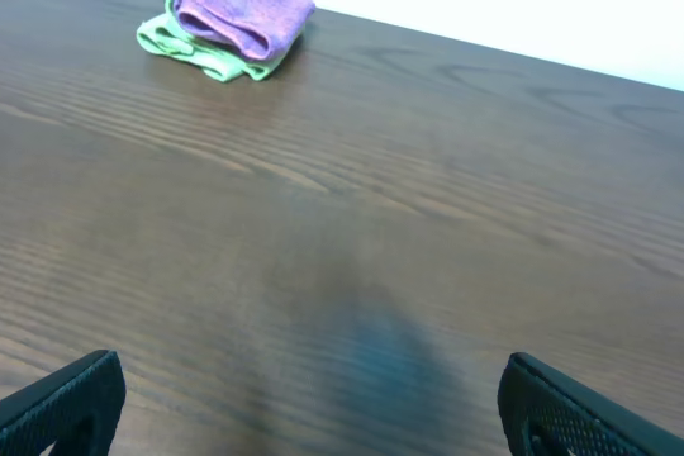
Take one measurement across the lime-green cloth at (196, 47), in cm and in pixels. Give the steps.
True span ≈ 13.8 cm
Edges: (139, 27), (269, 74)
Span in the image = √((269 - 139)² + (74 - 27)²) = 138 px
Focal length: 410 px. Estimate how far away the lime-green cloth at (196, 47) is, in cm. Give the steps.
Depth = focal length × true span / span in the image = 410 × 13.8 / 138 = 41.0 cm
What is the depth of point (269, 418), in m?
0.20
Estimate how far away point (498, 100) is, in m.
0.45
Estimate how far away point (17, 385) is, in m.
0.20
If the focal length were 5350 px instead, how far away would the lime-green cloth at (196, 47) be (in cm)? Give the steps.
Depth = focal length × true span / span in the image = 5350 × 13.8 / 138 = 535.0 cm
